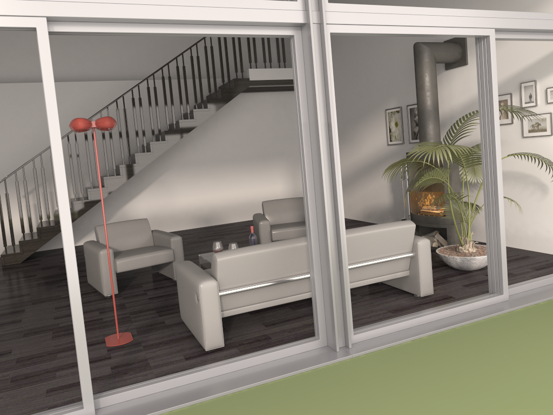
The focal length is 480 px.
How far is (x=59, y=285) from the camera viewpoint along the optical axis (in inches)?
233

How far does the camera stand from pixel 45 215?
28.3 feet

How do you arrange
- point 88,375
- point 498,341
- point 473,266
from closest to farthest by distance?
point 88,375 < point 498,341 < point 473,266

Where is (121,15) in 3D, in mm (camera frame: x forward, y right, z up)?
(2662, -861, 965)

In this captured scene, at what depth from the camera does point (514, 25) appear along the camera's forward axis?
385 centimetres

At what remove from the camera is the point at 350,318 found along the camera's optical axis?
3343 millimetres

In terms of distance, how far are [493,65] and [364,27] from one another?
4.00 feet

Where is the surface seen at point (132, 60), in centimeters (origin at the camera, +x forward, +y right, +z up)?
(1010, -304, 270)

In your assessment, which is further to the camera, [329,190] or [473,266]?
[473,266]

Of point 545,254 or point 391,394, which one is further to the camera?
point 545,254

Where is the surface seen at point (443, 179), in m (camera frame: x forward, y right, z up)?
(4.86, 1.69, 0.10)

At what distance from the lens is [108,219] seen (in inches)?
357

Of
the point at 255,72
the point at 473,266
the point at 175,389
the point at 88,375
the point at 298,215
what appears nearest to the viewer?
the point at 88,375

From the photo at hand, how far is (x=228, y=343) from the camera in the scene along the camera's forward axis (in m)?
3.61

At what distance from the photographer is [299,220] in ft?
22.5

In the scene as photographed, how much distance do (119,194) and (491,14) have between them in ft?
23.9

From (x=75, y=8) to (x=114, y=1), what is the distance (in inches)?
8.3

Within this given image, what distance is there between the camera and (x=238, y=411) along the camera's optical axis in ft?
8.68

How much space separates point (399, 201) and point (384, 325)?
4.45 meters

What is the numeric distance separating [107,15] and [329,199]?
1756mm

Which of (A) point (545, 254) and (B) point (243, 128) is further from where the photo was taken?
(B) point (243, 128)

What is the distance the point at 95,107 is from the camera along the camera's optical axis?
8915 mm

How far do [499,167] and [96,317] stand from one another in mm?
3821
